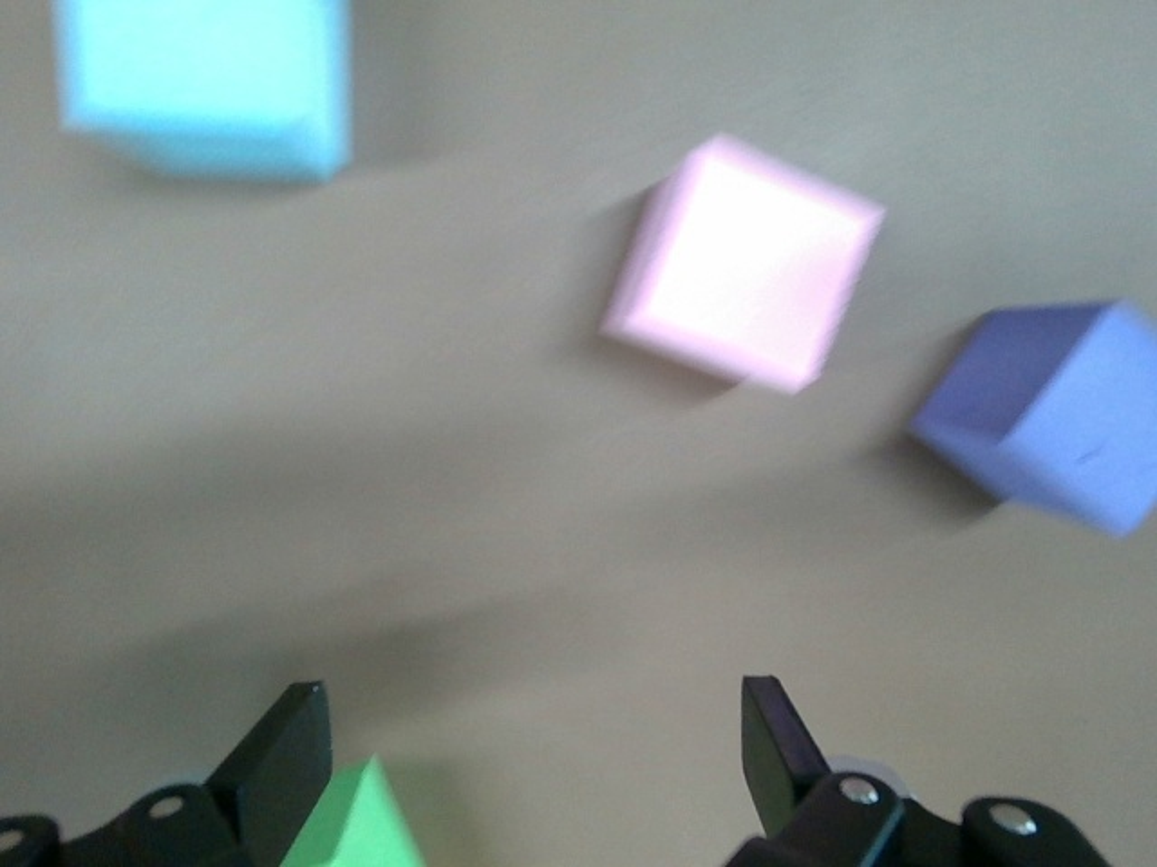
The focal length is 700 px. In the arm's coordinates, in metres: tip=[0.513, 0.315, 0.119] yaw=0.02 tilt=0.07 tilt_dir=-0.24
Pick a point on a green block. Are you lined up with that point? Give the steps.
Green block: at (355, 826)
Spot straight below the gripper: (531, 543)
Gap right in the picture ≈ -0.067 m
Gap up in the picture ≈ -0.094 m
Picture right, in the arm's axes = (cos(yaw), sin(yaw)) = (cos(0.02), sin(0.02)) = (1.000, 0.020)
Picture up, in the arm's axes = (-sin(yaw), cos(yaw)) = (-0.020, 1.000)
Move = gap right · picture right + gap up · picture up = -0.067 · (1.000, 0.020) + (-0.094) · (-0.020, 1.000) = (-0.065, -0.095) m
Target = tip + move = (0.513, 0.315) + (-0.065, -0.095) = (0.448, 0.220) m
Distance to move = √((-0.065)² + (-0.095)²) = 0.115 m
Lined up (within 0.02 m)? 0.115 ≥ 0.02, so no
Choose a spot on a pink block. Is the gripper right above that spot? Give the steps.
Pink block: at (749, 253)
Spot straight below the gripper: (531, 543)
Gap right in the picture ≈ 0.070 m
Gap up in the picture ≈ 0.108 m
Picture right, in the arm's axes = (cos(yaw), sin(yaw)) = (cos(0.02), sin(0.02)) = (1.000, 0.020)
Picture up, in the arm's axes = (-sin(yaw), cos(yaw)) = (-0.020, 1.000)
Move = gap right · picture right + gap up · picture up = 0.070 · (1.000, 0.020) + 0.108 · (-0.020, 1.000) = (0.068, 0.109) m
Target = tip + move = (0.513, 0.315) + (0.068, 0.109) = (0.581, 0.424) m
Distance to move = √(0.068² + 0.109²) = 0.128 m
Lined up (within 0.02 m)? 0.128 ≥ 0.02, so no
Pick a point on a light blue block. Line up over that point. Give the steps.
Light blue block: at (206, 89)
Spot straight below the gripper: (531, 543)
Gap right in the picture ≈ -0.088 m
Gap up in the picture ≈ 0.154 m
Picture right, in the arm's axes = (cos(yaw), sin(yaw)) = (cos(0.02), sin(0.02)) = (1.000, 0.020)
Picture up, in the arm's axes = (-sin(yaw), cos(yaw)) = (-0.020, 1.000)
Move = gap right · picture right + gap up · picture up = -0.088 · (1.000, 0.020) + 0.154 · (-0.020, 1.000) = (-0.091, 0.152) m
Target = tip + move = (0.513, 0.315) + (-0.091, 0.152) = (0.422, 0.467) m
Distance to move = √((-0.091)² + 0.152²) = 0.177 m
Lined up already (within 0.02 m)? 0.177 ≥ 0.02, so no
